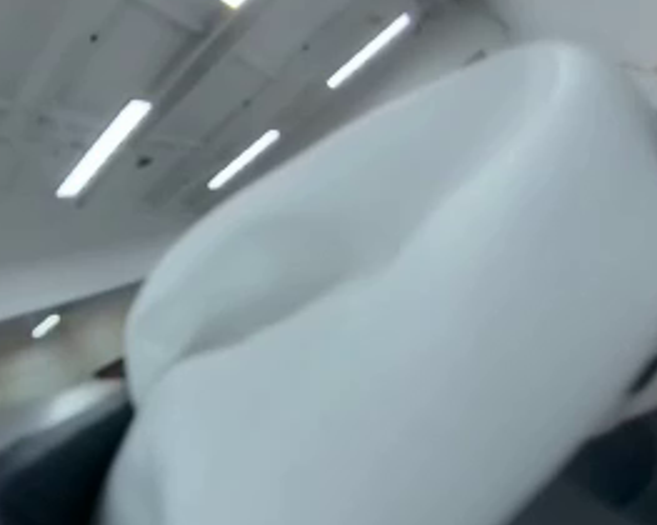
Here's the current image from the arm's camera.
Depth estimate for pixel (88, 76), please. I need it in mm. 2689 millimeters, roughly.
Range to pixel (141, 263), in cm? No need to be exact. About 482 centimeters.
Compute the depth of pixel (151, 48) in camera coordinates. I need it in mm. Close to 2926 millimeters.
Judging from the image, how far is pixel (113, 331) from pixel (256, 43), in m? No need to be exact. That's roughly 6.23 meters.
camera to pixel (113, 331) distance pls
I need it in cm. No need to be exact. Roughly 689 centimeters from the viewpoint.
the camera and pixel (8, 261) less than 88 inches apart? no
